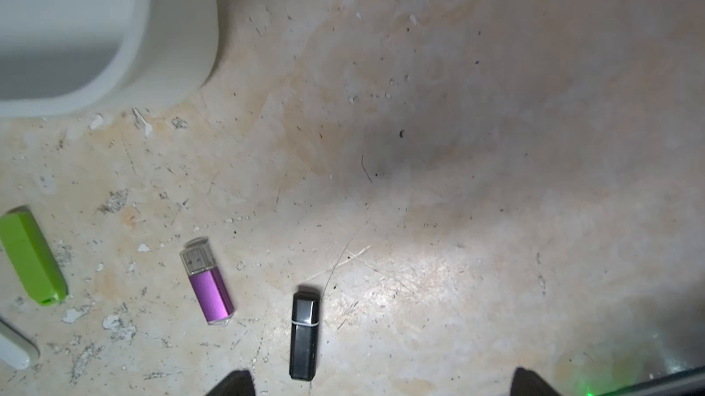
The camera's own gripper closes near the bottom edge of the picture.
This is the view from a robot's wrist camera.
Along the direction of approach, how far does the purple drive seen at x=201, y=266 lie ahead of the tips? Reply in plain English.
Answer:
Around 0.091 metres to go.
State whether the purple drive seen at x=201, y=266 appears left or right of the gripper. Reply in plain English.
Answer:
That's left.
